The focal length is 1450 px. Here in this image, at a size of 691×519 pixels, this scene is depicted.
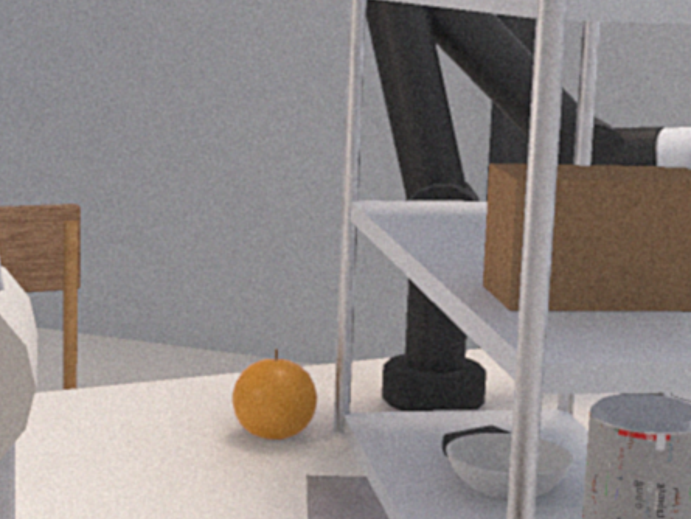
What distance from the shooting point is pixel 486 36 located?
125.7cm

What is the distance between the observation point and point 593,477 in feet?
2.73

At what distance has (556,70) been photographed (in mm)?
667

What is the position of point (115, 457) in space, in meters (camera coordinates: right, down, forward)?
(-0.179, 0.154, 1.127)

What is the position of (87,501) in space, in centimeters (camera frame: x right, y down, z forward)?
(-18.4, 17.2, 103.4)

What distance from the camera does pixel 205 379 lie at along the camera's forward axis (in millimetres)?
1348

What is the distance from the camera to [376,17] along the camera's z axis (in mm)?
1224

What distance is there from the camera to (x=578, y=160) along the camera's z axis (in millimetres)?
1200

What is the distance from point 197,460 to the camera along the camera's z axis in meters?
1.13

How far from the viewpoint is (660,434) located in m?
0.80
